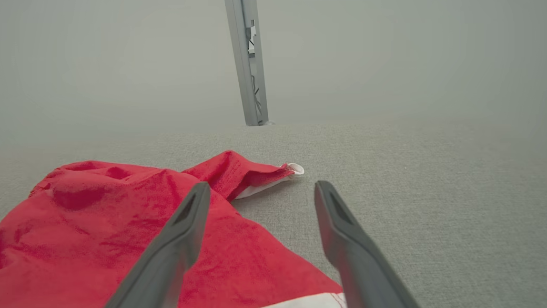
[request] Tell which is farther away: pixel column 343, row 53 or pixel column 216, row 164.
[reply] pixel column 343, row 53
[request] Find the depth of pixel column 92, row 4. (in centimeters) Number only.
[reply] 60.5
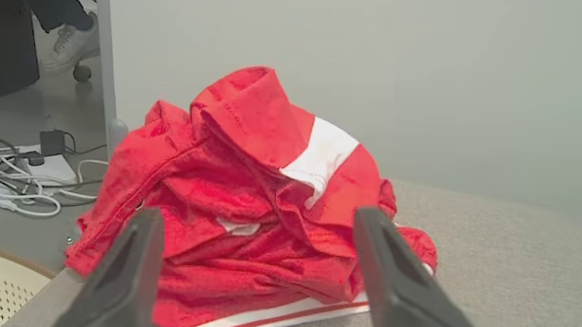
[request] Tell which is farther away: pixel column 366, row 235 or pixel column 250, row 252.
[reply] pixel column 250, row 252
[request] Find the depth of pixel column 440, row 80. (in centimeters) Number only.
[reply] 73.7
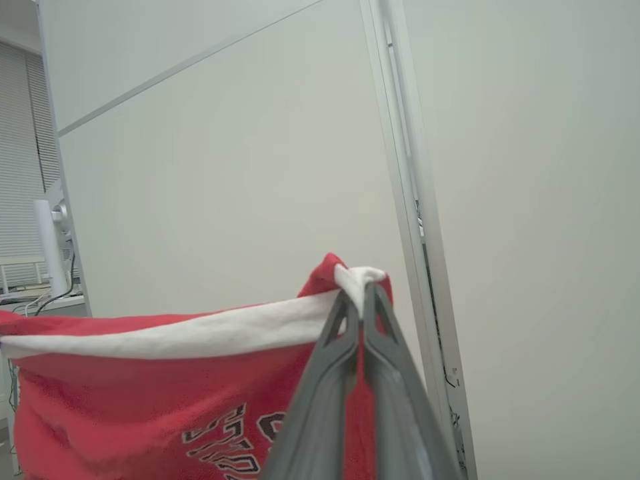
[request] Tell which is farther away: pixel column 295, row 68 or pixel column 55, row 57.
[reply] pixel column 55, row 57
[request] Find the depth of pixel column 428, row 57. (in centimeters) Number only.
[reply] 59.9
